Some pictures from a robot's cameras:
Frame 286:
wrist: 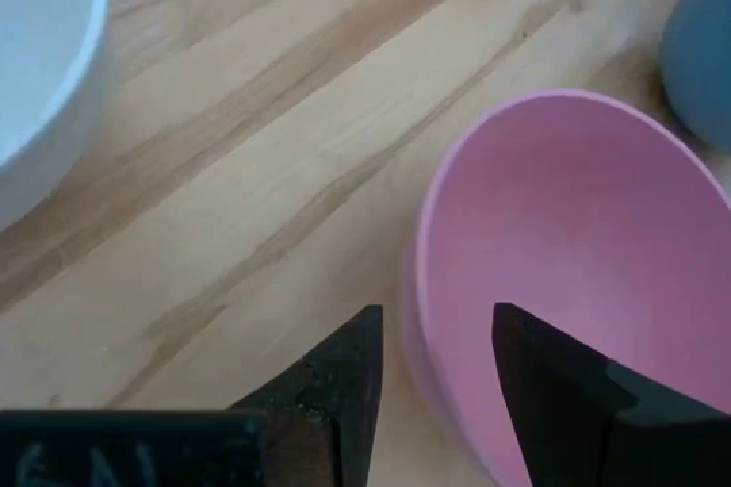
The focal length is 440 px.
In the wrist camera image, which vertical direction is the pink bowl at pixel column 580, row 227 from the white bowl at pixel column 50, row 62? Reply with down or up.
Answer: down
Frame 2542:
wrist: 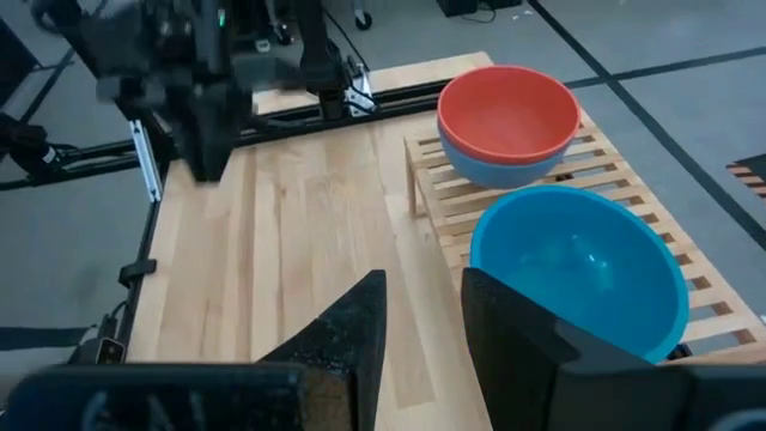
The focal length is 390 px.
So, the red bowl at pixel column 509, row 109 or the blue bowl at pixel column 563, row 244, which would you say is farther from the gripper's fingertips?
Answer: the red bowl
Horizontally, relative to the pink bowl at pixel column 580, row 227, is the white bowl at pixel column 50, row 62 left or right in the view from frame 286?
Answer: left
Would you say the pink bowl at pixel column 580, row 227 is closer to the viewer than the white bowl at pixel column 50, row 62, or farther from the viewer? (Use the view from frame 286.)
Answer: farther
